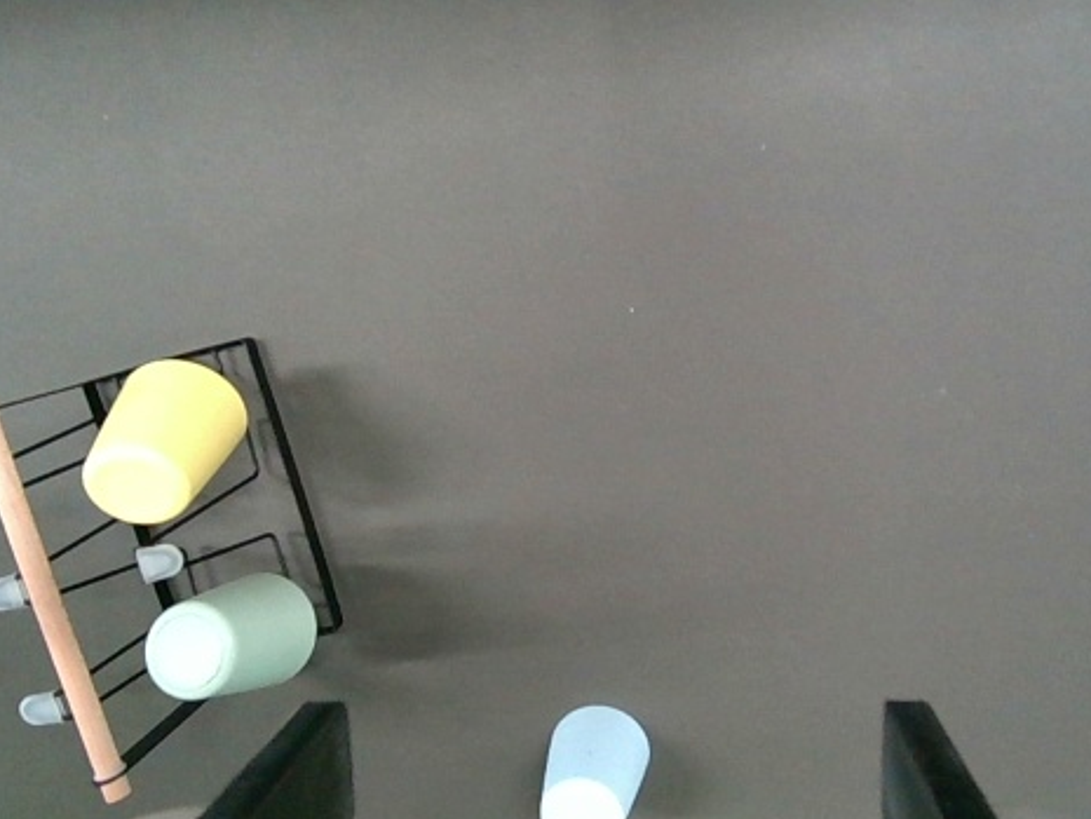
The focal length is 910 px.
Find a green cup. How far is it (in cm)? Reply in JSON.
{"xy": [231, 634], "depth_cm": 53.5}
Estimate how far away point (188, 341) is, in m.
0.65
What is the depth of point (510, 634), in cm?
68.1
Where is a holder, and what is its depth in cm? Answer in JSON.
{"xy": [296, 529], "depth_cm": 67.7}
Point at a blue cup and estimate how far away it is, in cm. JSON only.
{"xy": [594, 777], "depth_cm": 61.2}
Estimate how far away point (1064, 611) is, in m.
0.64
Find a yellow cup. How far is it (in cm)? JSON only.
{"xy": [165, 440], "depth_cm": 51.6}
